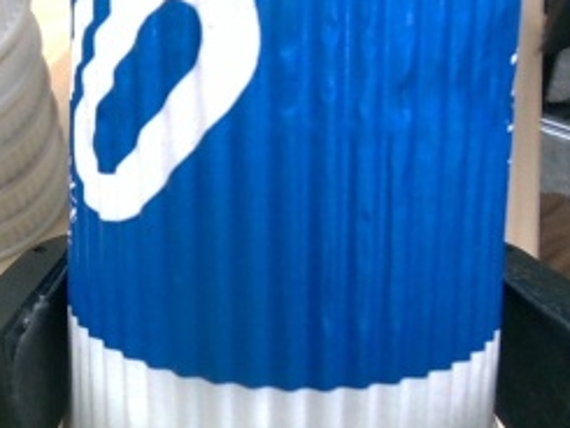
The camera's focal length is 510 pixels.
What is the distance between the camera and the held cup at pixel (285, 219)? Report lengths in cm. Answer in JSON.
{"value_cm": 5.2}
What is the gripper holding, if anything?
A ridged paper cup
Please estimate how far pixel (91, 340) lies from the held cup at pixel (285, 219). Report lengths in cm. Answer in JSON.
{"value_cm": 3.0}
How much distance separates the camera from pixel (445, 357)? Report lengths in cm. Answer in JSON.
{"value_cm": 5.9}
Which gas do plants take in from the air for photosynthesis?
Carbon dioxide
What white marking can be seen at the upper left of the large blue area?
It is a thick, slanted white loop with a blue center, like part of a letter or a zero.
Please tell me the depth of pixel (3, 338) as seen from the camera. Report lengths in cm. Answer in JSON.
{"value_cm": 6.1}
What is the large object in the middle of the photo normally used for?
Holding drinks
